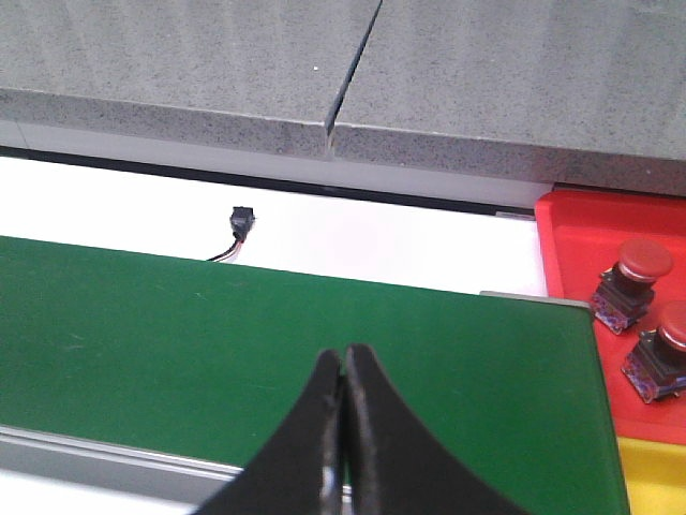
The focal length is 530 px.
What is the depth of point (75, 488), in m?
0.355
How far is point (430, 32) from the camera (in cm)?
64.6
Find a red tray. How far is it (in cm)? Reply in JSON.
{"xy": [584, 225], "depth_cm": 52.4}
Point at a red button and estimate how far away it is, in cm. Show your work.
Location: (644, 258)
Edges: (620, 258), (671, 258)
Size in the image = 671 - 620 = 51 px
Actual size ≈ 3.6 cm
Distance from the camera = focal length * actual size / size in the image = 530 * 3.6 / 51 = 37.4 cm
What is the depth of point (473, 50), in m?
0.609
